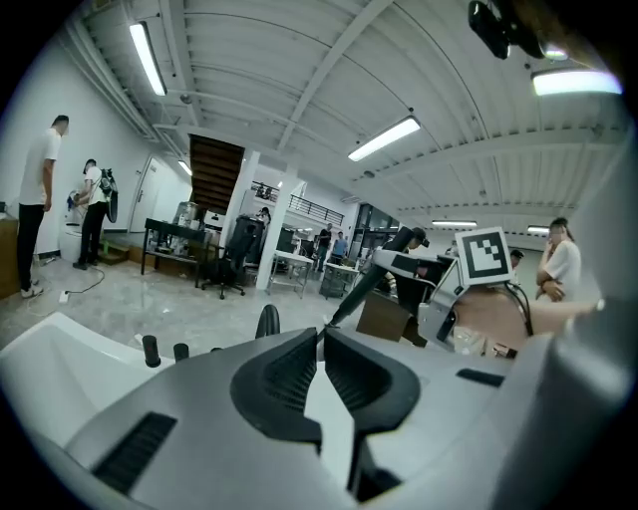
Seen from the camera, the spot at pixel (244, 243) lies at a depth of 2.2 metres.
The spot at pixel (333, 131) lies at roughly 2.0 metres from the camera.
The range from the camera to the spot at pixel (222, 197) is 3.7 metres.
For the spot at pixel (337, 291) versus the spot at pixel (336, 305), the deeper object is the spot at pixel (337, 291).
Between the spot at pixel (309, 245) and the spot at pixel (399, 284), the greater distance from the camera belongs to the spot at pixel (309, 245).
